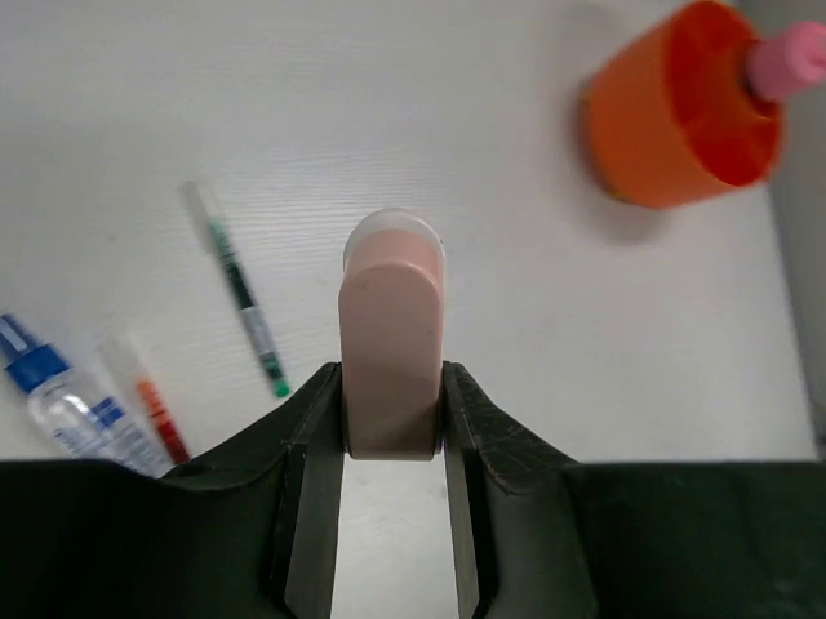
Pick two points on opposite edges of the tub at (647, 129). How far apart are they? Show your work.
Physical size ≈ 13.4 cm
Opposite edges: (648, 31), (706, 197)
Size in the image = √((706 - 648)² + (197 - 31)²) = 176 px
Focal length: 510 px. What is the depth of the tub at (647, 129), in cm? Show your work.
Distance from the camera = focal length · physical size / size in the image = 510 · 13.4 / 176 = 38.8 cm
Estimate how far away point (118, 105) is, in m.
0.29
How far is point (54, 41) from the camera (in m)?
0.28
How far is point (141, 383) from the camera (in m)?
0.28
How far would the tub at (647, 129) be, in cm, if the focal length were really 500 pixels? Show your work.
Distance from the camera = focal length · physical size / size in the image = 500 · 13.4 / 176 = 38.1 cm
